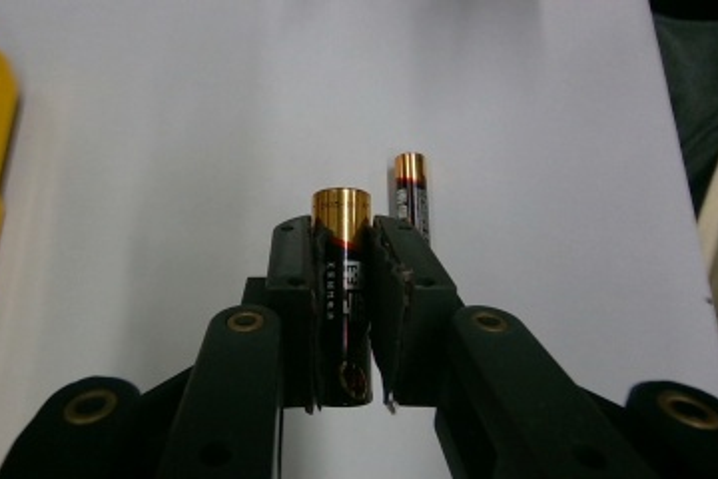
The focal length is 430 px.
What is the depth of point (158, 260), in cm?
20.9
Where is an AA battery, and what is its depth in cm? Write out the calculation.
Pixel: (340, 204)
Endpoints: (342, 188), (342, 406)
Size in the image = 406 - 188 = 218 px
Physical size ~ 4.8 cm
Distance = focal length * physical size / size in the image = 430 * 4.8 / 218 = 9.5 cm
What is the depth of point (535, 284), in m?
0.19
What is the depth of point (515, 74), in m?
0.22
